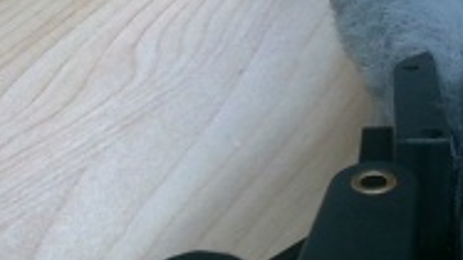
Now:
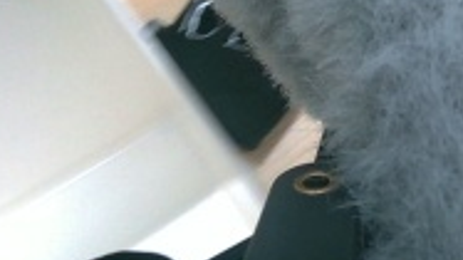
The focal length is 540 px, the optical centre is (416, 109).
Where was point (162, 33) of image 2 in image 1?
out of view
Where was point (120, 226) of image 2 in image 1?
out of view
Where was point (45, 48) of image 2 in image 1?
out of view
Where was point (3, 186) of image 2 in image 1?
out of view
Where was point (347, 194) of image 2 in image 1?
on the gripper
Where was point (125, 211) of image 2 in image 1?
out of view
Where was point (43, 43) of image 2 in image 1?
out of view
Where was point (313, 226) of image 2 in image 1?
on the gripper
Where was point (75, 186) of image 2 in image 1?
out of view
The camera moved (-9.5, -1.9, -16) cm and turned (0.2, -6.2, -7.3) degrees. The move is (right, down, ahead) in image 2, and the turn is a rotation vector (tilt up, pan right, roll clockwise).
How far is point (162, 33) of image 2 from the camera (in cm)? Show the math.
In image 1: out of view, so can't triangulate
Depth ≈ 34.0 cm
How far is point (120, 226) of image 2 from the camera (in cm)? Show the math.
In image 1: out of view, so can't triangulate
Depth ≈ 29.1 cm
